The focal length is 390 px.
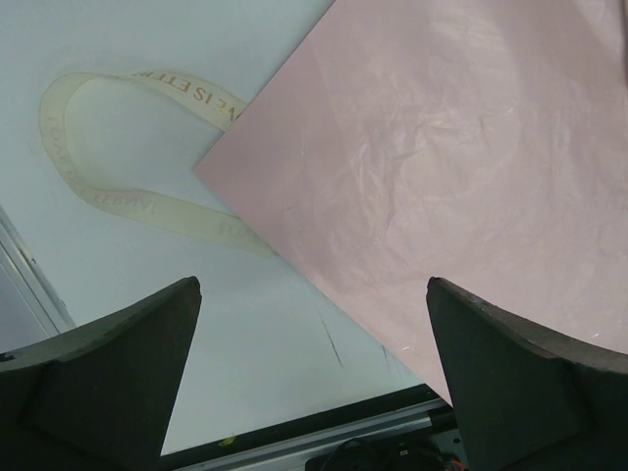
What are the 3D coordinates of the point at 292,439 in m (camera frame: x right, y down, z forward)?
(-0.023, 0.189, 0.368)

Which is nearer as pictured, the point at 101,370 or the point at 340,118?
the point at 101,370

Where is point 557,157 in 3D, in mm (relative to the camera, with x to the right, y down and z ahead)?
(176, -62, 279)

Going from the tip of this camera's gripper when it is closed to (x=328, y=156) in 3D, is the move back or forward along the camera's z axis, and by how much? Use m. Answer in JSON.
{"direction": "forward", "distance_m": 0.127}

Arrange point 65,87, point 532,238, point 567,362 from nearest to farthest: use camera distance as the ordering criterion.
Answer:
point 567,362 < point 65,87 < point 532,238

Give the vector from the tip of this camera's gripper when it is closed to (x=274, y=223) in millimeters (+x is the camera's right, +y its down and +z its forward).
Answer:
(-31, -31, 142)

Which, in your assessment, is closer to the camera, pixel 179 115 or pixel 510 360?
pixel 510 360

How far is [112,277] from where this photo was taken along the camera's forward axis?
0.309 meters

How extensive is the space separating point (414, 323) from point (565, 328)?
130 millimetres

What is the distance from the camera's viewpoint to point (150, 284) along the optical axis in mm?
311

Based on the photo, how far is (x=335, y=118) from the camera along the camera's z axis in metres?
0.268

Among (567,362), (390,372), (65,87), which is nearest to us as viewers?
(567,362)

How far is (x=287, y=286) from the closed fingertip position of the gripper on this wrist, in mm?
164

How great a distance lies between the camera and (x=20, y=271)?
1.013 feet

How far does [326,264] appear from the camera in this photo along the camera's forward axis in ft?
0.993

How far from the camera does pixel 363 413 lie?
1.172 ft

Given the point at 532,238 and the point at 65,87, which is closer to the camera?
the point at 65,87

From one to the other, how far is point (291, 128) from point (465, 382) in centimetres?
20.9

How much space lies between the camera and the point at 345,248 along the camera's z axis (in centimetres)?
29.8

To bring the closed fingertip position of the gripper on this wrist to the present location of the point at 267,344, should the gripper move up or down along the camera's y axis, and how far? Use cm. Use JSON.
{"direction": "down", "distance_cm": 7.1}

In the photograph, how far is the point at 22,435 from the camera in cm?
6.2

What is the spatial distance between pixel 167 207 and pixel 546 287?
0.307 m

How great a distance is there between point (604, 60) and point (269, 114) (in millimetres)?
232

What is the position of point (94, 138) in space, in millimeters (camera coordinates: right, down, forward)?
(-160, -74, 274)

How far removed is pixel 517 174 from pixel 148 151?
10.62 inches

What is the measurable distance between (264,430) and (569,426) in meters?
0.345

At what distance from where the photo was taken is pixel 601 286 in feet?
1.025
